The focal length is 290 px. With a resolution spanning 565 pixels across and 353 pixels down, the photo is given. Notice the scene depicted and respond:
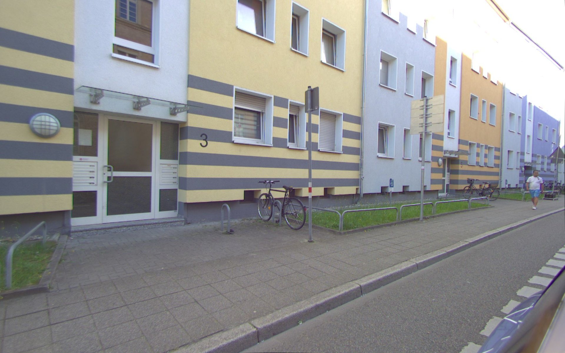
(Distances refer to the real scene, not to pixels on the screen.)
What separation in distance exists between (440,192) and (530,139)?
15931 mm

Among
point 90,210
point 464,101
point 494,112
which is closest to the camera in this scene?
point 90,210

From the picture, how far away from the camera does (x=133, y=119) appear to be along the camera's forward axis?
20.3 feet

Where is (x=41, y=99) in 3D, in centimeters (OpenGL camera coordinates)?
(-393, 117, -485)

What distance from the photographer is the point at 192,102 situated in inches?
258

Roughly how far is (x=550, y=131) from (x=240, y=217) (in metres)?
33.7

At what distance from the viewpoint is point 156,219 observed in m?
6.29

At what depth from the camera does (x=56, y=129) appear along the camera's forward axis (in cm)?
494

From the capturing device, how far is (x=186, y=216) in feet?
21.9

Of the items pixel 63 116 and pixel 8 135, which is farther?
pixel 63 116

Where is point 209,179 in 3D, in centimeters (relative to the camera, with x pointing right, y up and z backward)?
(-162, -14, -685)

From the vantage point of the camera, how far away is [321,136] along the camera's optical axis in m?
9.88

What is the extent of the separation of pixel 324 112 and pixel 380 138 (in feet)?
13.9

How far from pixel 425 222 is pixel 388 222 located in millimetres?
1287

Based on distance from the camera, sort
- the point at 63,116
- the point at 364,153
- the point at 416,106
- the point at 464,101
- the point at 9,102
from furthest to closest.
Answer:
the point at 464,101 > the point at 364,153 > the point at 416,106 > the point at 63,116 > the point at 9,102

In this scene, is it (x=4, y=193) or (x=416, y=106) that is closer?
(x=4, y=193)

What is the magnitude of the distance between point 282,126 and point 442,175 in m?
10.8

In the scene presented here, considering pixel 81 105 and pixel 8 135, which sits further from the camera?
pixel 81 105

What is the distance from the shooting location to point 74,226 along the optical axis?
5.43 m

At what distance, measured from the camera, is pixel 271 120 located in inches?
320

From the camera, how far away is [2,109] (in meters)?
4.51

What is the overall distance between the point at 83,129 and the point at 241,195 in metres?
3.63

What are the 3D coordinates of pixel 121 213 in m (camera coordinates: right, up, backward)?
(-3.25, -0.80, -6.04)
